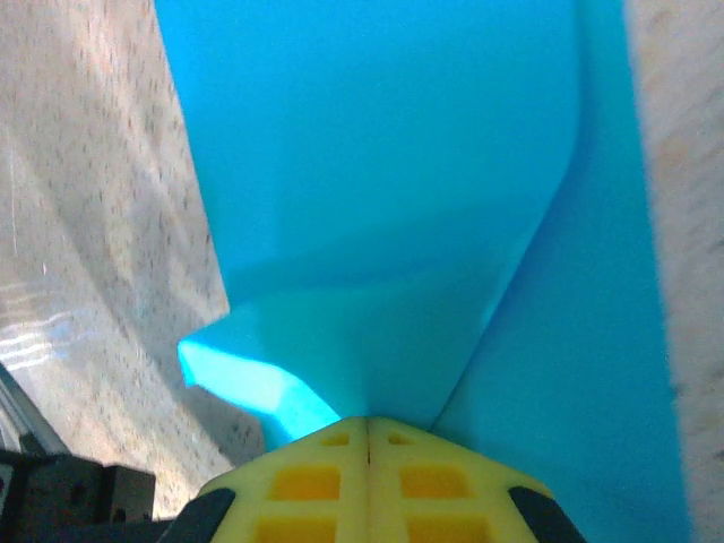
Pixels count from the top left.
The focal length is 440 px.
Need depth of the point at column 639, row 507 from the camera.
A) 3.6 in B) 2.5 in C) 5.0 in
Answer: B
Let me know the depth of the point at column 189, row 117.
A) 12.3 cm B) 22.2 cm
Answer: A
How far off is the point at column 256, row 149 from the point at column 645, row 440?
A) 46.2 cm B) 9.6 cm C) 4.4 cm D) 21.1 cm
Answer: B
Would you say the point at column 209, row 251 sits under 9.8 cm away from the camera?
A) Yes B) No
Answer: B
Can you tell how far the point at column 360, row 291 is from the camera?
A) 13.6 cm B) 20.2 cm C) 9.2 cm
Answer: C
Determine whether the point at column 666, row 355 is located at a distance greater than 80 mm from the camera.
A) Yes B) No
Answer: B
